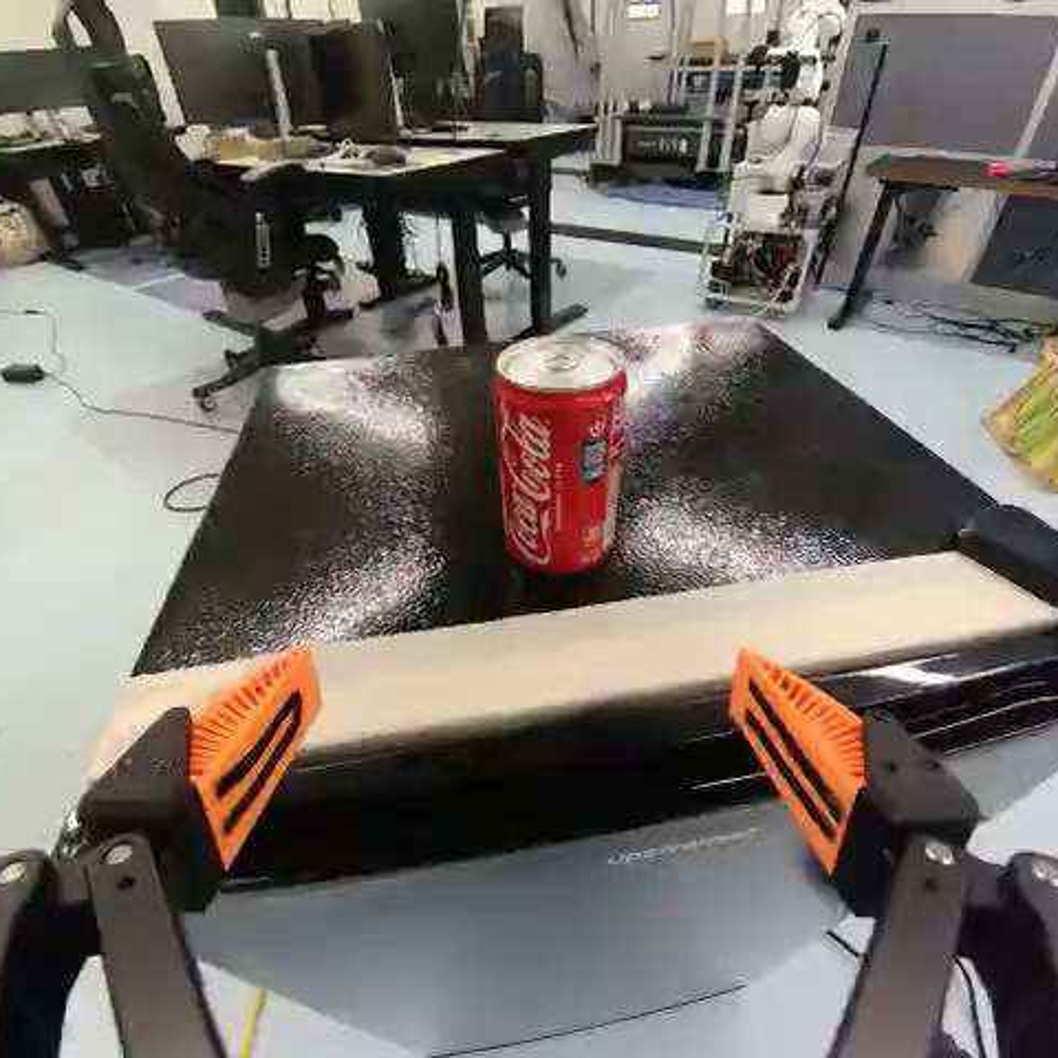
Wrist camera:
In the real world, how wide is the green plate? This photo doesn't show any green plate.
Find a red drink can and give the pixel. (558,457)
